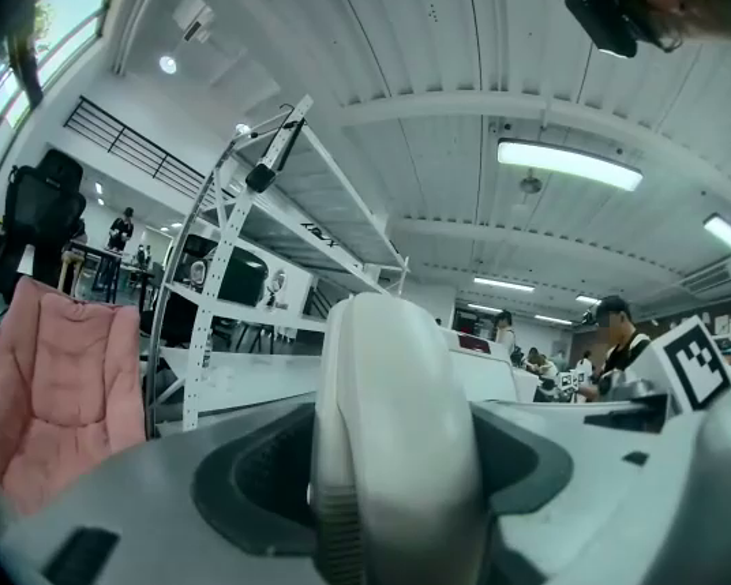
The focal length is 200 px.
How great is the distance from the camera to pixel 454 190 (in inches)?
86.34

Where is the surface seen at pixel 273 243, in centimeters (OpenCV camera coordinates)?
(-60.9, -32.5, 129.6)

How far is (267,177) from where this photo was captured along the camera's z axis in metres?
0.652

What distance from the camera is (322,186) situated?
119.5 centimetres

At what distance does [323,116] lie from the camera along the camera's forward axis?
56.60 inches

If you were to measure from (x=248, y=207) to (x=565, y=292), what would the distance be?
5453 mm

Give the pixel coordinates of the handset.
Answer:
[385,443]

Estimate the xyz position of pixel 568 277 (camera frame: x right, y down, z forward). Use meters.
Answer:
(3.809, -0.322, 2.830)

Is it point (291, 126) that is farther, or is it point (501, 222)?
point (501, 222)

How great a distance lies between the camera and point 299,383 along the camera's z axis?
3.665ft

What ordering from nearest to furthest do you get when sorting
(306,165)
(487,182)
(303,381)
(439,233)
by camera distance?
(306,165), (303,381), (487,182), (439,233)

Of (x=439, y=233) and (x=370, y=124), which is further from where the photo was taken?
(x=439, y=233)

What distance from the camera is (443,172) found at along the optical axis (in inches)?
78.30

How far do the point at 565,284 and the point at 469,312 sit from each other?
266.6 cm

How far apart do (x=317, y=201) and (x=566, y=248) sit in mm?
3204

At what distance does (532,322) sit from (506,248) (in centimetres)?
342.9

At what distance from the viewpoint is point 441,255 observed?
4.057 metres

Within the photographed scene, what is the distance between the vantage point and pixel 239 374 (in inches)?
36.85
